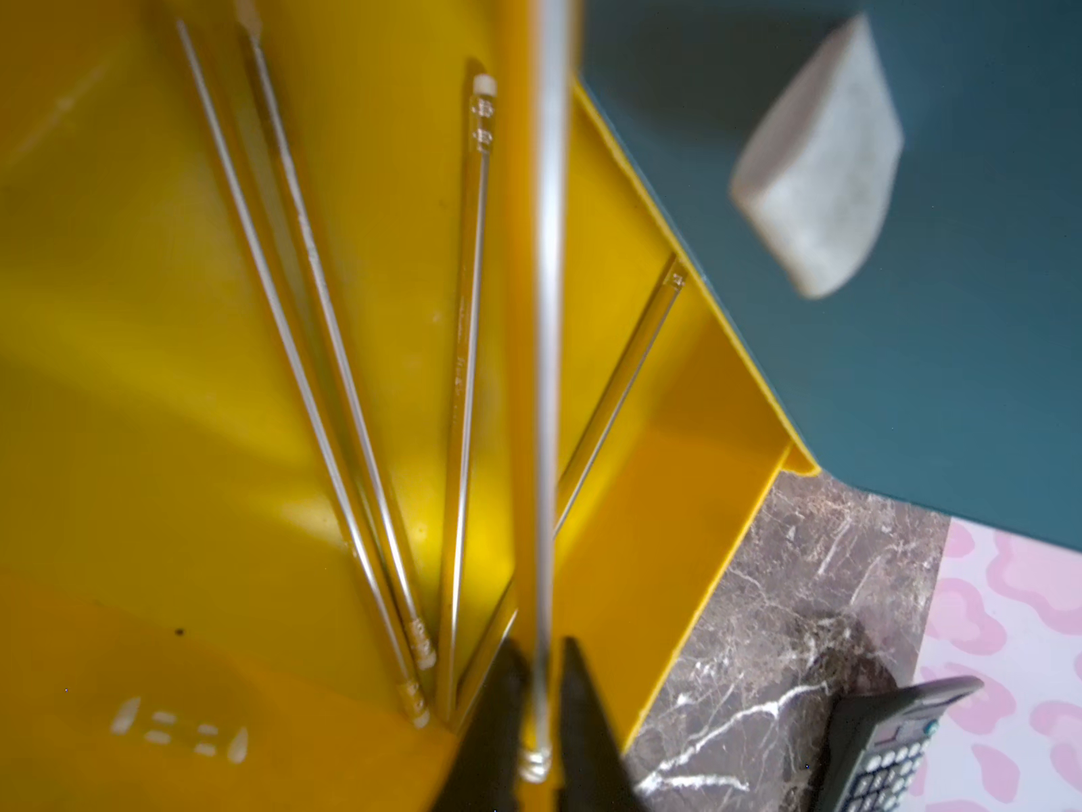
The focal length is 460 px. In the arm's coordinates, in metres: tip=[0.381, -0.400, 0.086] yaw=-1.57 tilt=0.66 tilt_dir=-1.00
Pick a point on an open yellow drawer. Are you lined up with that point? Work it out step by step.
Open yellow drawer: pixel (79, 352)
Going straight down, the gripper lands at: (429, 546)
Gap right in the image ≈ -0.078 m
Gap up in the image ≈ 0.060 m
Image right, in the arm's axes = (cos(yaw), sin(yaw)) = (cos(-1.57), sin(-1.57)) = (0.001, -1.000)
Image up, in the arm's axes = (-sin(yaw), cos(yaw)) = (1.000, 0.001)
Move = gap right × image right + gap up × image up = -0.078 × (0.001, -1.000) + 0.060 × (1.000, 0.001) = (0.060, 0.078) m
New position = tip + move = (0.381, -0.400) + (0.060, 0.078) = (0.441, -0.322) m
Length of the move = √(0.060² + 0.078²) = 0.098 m
Lined up (within 0.02 m)? 0.098 ≥ 0.02, so no
